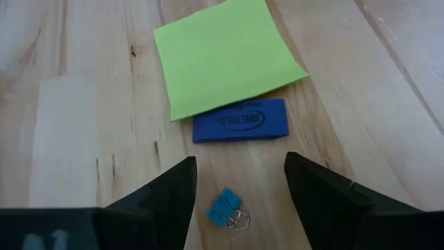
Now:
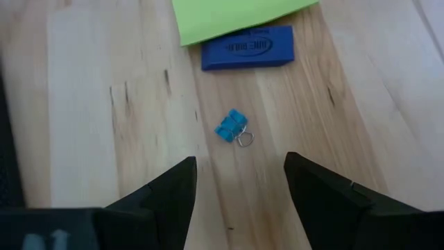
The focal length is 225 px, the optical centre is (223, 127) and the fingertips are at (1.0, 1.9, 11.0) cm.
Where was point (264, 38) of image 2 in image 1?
[256, 111]
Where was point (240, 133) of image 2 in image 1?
[235, 217]
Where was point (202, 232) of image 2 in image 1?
out of view
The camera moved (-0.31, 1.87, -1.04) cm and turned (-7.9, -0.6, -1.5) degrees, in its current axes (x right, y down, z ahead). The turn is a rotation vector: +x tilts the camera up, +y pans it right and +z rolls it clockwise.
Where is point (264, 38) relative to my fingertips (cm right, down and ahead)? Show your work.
Same point in image 1: (256, 111)
Lens distortion: small
Corrected for the turn = (256, 111) rotated by (7.9, 0.6, 1.5) degrees = (260, 80)
Shift in y = 80 - 38 = 42 px
Pixels from centre = 80 - 127 = -47 px
Depth = (focal length * move down - pixels from centre * move ahead) / shift = (225 * 1.87 - (-47) * (-1.04)) / 42 = (420.75 - 48.88) / 42 = 371.87 / 42 = 8.9 cm
Right of the camera = (x - centre x) * depth / focal length = (264 - 223) * 8.9 / 225 = 1.6 cm
Down from the camera = (y - centre y) * depth / focal length = (38 - 127) * 8.9 / 225 = -3.5 cm
Offset = (right, down, depth) - fingertips = (1.6, -3.5, 8.9) - (1.0, 1.9, 11.0) = (0.6, -5.4, -2.1) cm
Is that point where the fingertips would close? no
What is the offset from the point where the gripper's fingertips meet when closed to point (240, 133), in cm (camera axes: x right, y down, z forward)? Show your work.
Same point in image 1: (235, 217)
Lens distortion: small
Corrected for the turn = (235, 217) rotated by (7.9, 0.6, 1.5) degrees = (235, 183)
Shift in y = 183 - 133 = 50 px
Pixels from centre = 183 - 127 = 56 px
Depth = (focal length * move down - pixels from centre * move ahead) / shift = (225 * 1.87 - 56 * (-1.04)) / 50 = (420.75 - (-58.24)) / 50 = 478.99 / 50 = 9.6 cm
Right of the camera = (x - centre x) * depth / focal length = (240 - 223) * 9.6 / 225 = 0.7 cm
Down from the camera = (y - centre y) * depth / focal length = (133 - 127) * 9.6 / 225 = 0.3 cm
Offset = (right, down, depth) - fingertips = (0.7, 0.3, 9.6) - (1.0, 1.9, 11.0) = (-0.3, -1.6, -1.4) cm
Is that point where the fingertips would close? no
